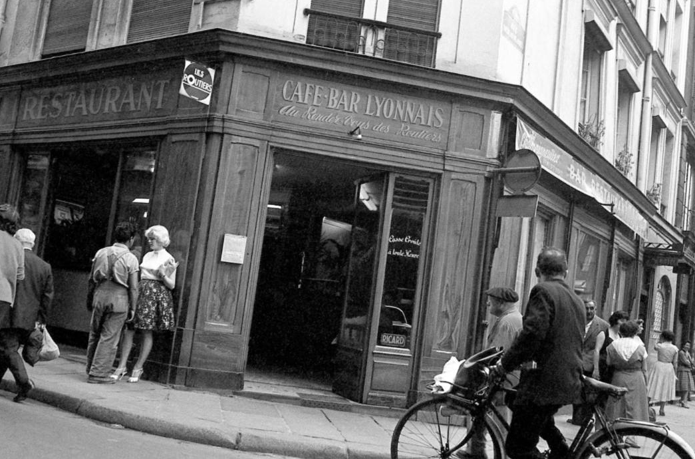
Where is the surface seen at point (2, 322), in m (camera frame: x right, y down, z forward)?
(-3.28, 0.89, 7.01)

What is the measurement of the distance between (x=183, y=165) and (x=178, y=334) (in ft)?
6.89

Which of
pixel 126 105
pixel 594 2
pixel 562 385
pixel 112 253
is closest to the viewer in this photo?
pixel 562 385

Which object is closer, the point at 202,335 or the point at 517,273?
the point at 202,335

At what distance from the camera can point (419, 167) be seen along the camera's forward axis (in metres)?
9.49

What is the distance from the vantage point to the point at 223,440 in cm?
643

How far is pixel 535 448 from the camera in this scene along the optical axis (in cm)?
489

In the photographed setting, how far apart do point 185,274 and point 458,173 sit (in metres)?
3.68

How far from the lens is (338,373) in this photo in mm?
9772

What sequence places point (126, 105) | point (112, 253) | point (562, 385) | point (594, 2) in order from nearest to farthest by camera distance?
point (562, 385) < point (112, 253) < point (126, 105) < point (594, 2)

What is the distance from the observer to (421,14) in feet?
32.5

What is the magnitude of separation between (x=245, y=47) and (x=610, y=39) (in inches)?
318

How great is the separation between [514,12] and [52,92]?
22.8ft

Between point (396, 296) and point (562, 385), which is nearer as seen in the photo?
point (562, 385)

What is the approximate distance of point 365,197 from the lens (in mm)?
9853

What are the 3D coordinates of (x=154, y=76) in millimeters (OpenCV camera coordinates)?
(-2591, -2060, 9917)

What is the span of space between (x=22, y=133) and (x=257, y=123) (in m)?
4.71

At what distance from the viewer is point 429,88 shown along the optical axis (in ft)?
31.1

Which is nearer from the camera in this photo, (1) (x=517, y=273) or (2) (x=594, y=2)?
(1) (x=517, y=273)

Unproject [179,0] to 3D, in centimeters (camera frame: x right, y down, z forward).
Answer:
(-232, -317, 1022)

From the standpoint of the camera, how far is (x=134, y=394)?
783 cm

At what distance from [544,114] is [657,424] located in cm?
661

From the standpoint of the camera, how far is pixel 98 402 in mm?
7017
